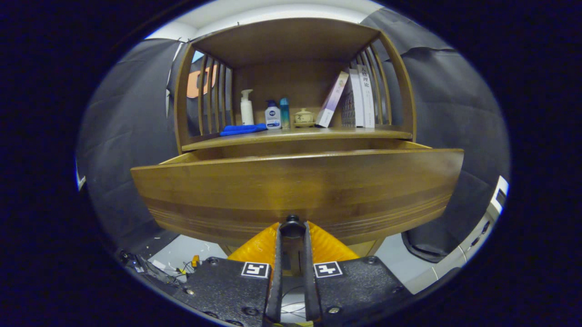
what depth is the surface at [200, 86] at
0.307 meters
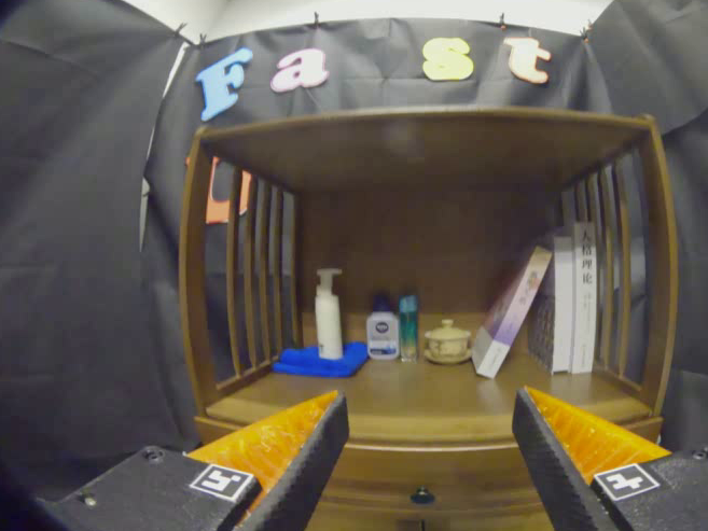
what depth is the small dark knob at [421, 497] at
0.298 meters
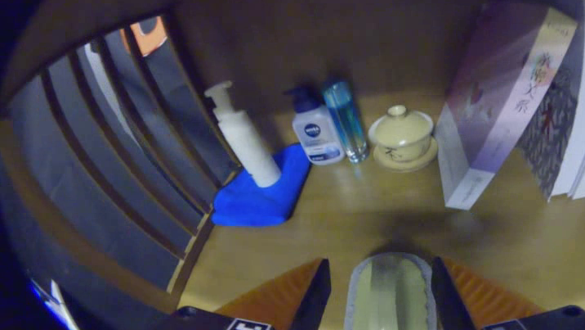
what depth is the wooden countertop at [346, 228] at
0.286 meters
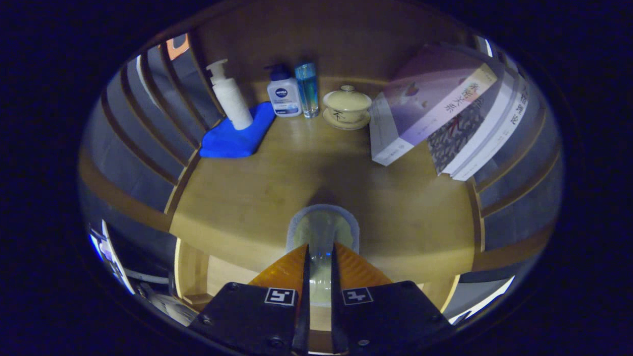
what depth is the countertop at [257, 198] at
0.221 meters
